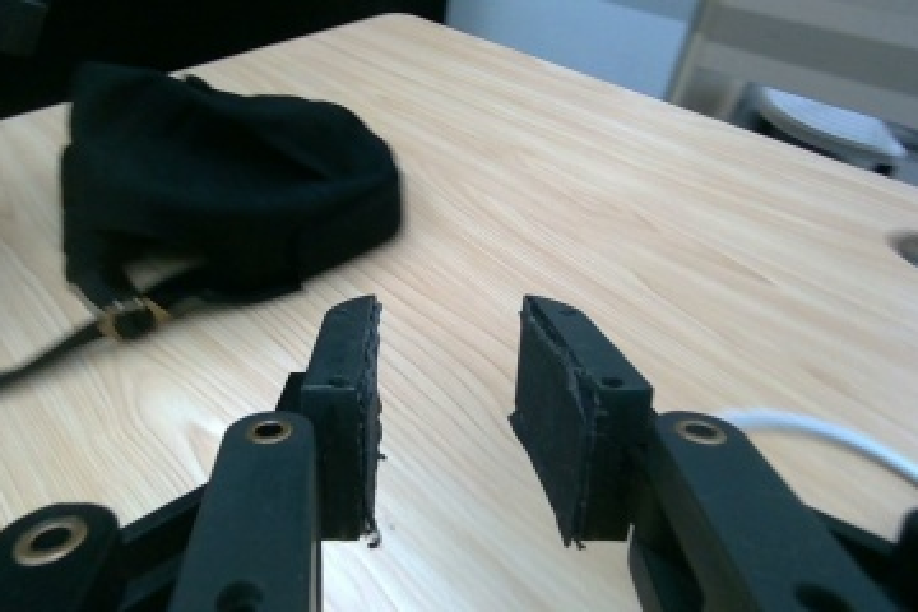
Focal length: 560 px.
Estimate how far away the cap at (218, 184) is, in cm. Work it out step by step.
Real size ≈ 17.3 cm
Edge pixels: (62, 184), (399, 184)
Size in the image = 399 - 62 = 337 px
Depth = focal length × real size / size in the image = 560 × 17.3 / 337 = 28.7 cm
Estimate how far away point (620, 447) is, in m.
0.074
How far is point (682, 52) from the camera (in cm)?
126.0
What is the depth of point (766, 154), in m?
0.418
